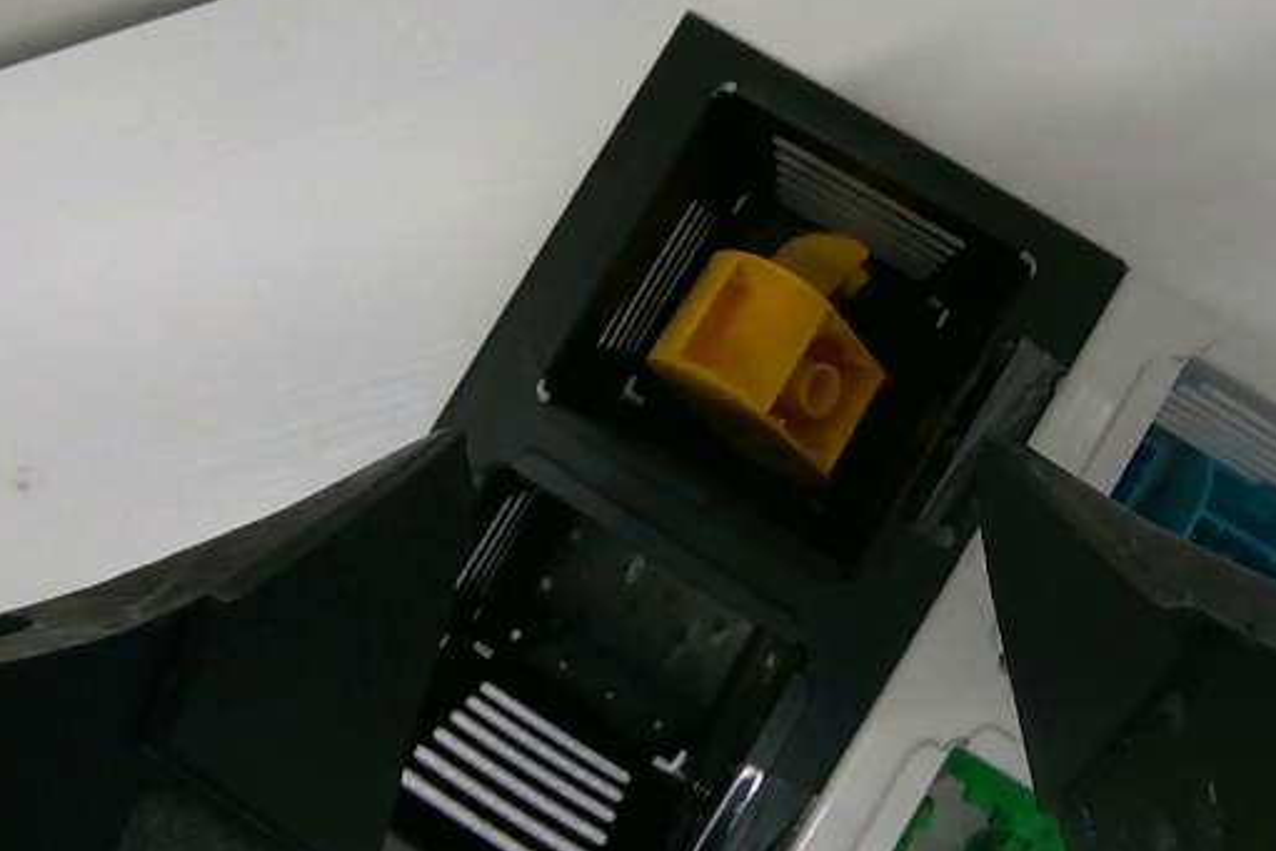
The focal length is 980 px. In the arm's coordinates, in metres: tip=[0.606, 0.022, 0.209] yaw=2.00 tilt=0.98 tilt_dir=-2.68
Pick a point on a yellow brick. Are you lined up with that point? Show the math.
Yellow brick: at (770, 355)
Spot straight below the gripper: (755, 453)
Offset right in the image ≈ 0.004 m
Offset up in the image ≈ 0.021 m
Image right, in the arm's axes = (cos(yaw), sin(yaw)) = (cos(2.00), sin(2.00)) = (-0.416, 0.909)
Image up, in the arm's axes = (-sin(yaw), cos(yaw)) = (-0.909, -0.416)
Move = offset right * image right + offset up * image up = 0.004 * (-0.416, 0.909) + 0.021 * (-0.909, -0.416) = (-0.021, -0.005) m
Target = tip + move = (0.606, 0.022) + (-0.021, -0.005) = (0.585, 0.017) m
Length of the move = sqrt((-0.021)^2 + (-0.005)^2) = 0.022 m
Lined up (within 0.02 m)? 0.022 >= 0.02, so no
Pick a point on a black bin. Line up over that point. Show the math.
Black bin: at (912, 178)
Spot straight below the gripper: (755, 453)
Offset right in the image ≈ 0.035 m
Offset up in the image ≈ 0.057 m
Image right, in the arm's axes = (cos(yaw), sin(yaw)) = (cos(2.00), sin(2.00)) = (-0.416, 0.909)
Image up, in the arm's axes = (-sin(yaw), cos(yaw)) = (-0.909, -0.416)
Move = offset right * image right + offset up * image up = 0.035 * (-0.416, 0.909) + 0.057 * (-0.909, -0.416) = (-0.066, 0.008) m
Target = tip + move = (0.606, 0.022) + (-0.066, 0.008) = (0.540, 0.030) m
Length of the move = sqrt((-0.066)^2 + 0.008^2) = 0.066 m
Lined up already (within 0.02 m)? 0.066 >= 0.02, so no
